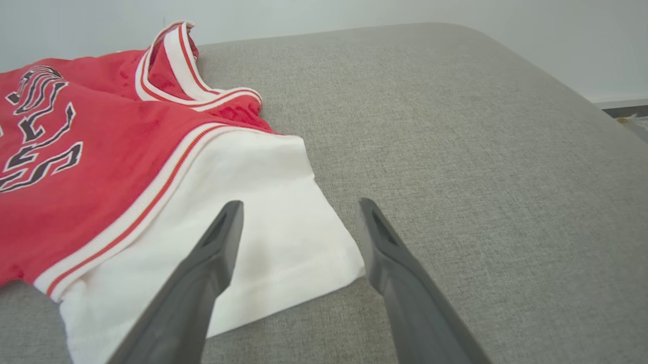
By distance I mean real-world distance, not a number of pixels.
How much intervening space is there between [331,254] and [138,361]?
0.332 ft

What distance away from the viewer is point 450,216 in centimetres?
16.0

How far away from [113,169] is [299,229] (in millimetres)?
123

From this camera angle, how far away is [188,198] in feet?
0.501

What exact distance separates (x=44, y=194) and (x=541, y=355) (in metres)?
0.269

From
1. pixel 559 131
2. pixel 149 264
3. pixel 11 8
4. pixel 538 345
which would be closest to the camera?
pixel 538 345

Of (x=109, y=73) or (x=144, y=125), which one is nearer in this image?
(x=144, y=125)

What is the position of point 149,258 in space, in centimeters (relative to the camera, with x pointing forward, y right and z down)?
(13.8, -8.9, 3.9)

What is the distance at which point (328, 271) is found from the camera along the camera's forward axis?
139 mm

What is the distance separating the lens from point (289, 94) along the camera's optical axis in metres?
0.250

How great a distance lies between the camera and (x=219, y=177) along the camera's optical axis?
0.158 meters

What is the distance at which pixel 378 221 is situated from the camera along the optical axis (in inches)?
3.88

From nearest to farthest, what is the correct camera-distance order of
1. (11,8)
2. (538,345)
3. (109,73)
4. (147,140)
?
(538,345) < (147,140) < (109,73) < (11,8)

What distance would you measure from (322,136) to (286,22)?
0.418m

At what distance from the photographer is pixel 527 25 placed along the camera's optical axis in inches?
23.03

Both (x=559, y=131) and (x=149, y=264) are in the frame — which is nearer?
(x=149, y=264)

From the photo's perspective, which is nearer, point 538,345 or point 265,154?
point 538,345

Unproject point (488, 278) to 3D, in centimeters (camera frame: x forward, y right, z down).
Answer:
(13.6, 8.0, 4.7)

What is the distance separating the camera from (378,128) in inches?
8.40

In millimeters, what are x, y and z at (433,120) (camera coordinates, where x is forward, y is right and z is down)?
(222, 84, -47)

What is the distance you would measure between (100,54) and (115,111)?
46.1 cm

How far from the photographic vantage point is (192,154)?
153 mm

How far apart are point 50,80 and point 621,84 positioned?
3.548ft
